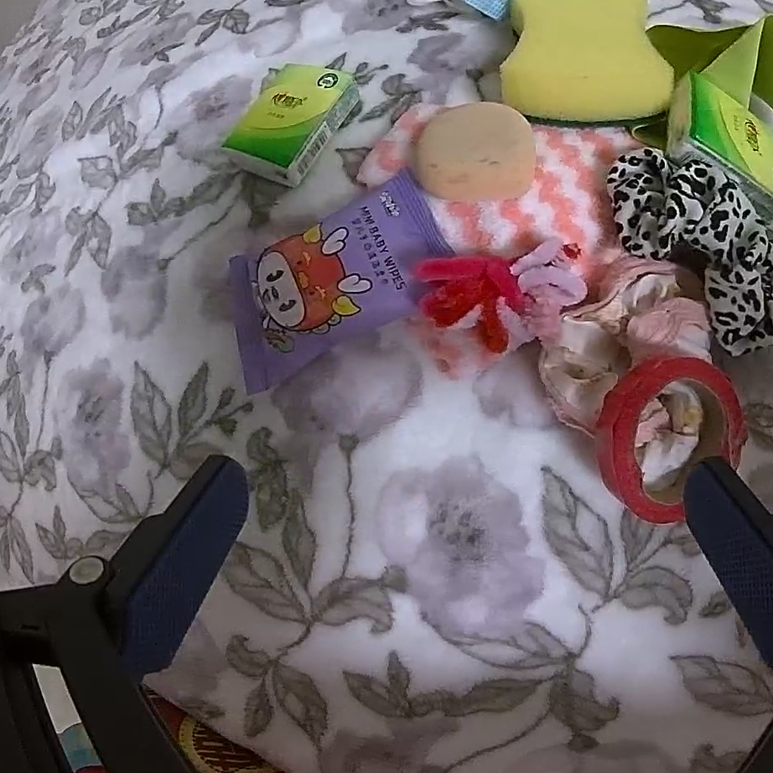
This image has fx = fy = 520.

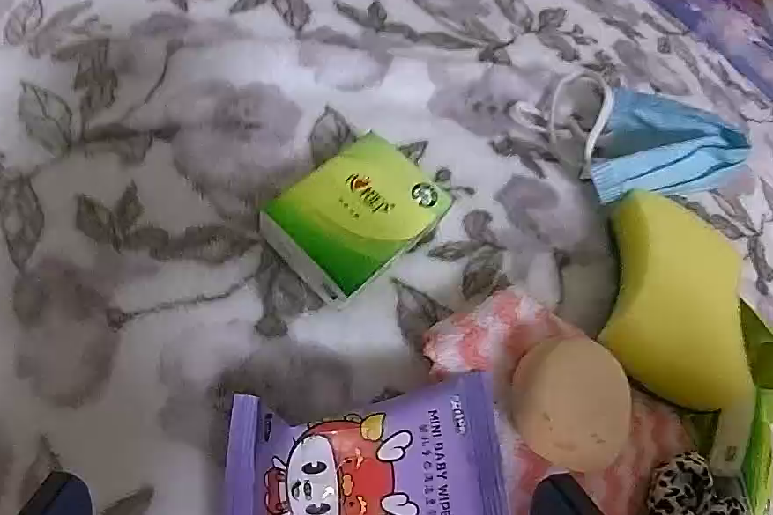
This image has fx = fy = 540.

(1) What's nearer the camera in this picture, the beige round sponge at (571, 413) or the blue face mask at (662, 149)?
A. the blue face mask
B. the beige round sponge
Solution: B
